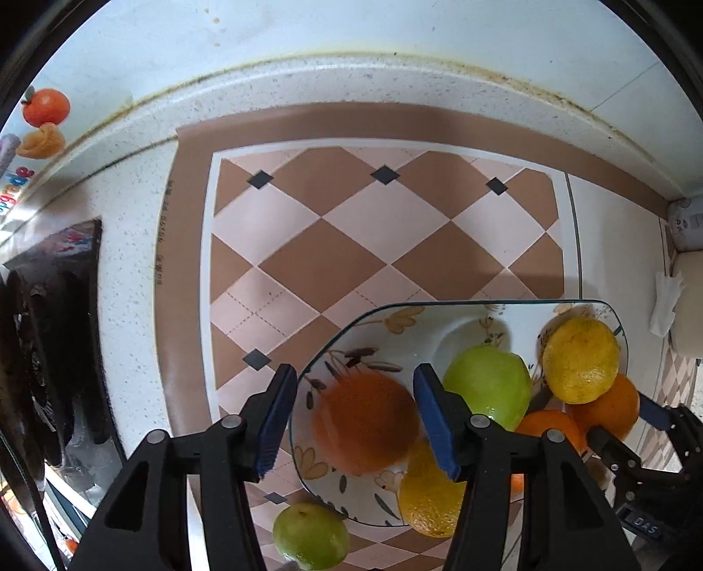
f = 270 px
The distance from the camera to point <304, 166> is 16 cm.
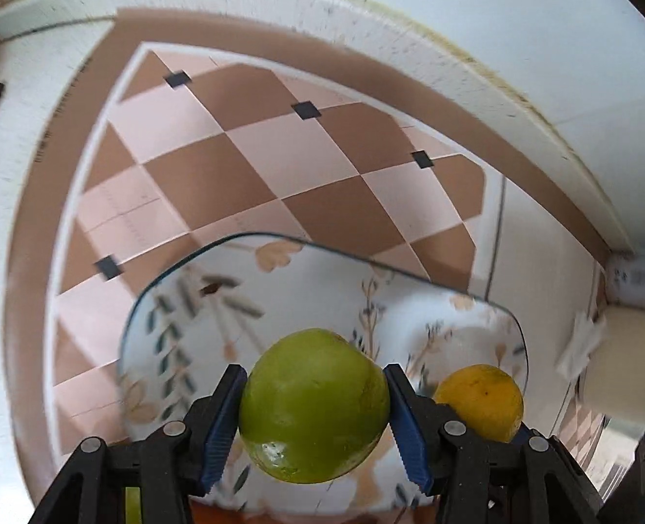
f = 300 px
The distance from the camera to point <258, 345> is 15 cm.
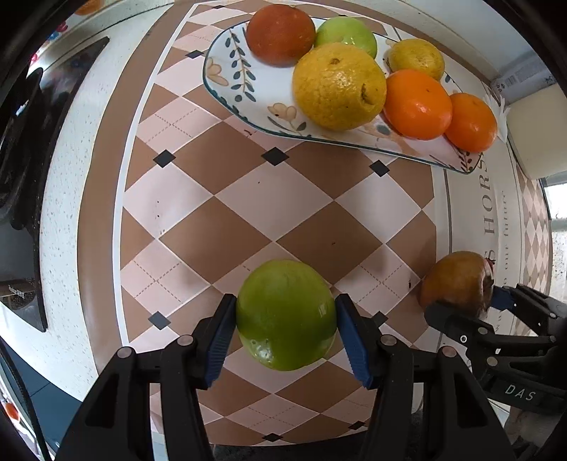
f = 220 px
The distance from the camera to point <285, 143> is 15 cm.
